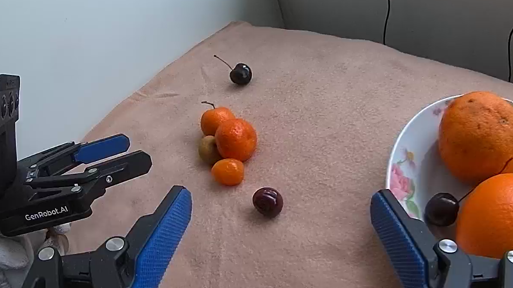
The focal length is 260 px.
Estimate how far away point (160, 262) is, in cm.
7.4
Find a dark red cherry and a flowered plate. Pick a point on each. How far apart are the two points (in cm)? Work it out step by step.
Dark red cherry: pixel (267, 201), depth ≈ 19.0 cm
Flowered plate: pixel (405, 150), depth ≈ 17.9 cm
Offset across the image ≈ 10.9 cm
Depth offset = 19.0 - 17.9 = 1.1 cm
Distance = sqrt(offset across the image^2 + depth offset^2) = sqrt(10.9^2 + 1.1^2) = 11.0 cm
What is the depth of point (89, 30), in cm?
29.1
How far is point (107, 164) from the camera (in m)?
0.158
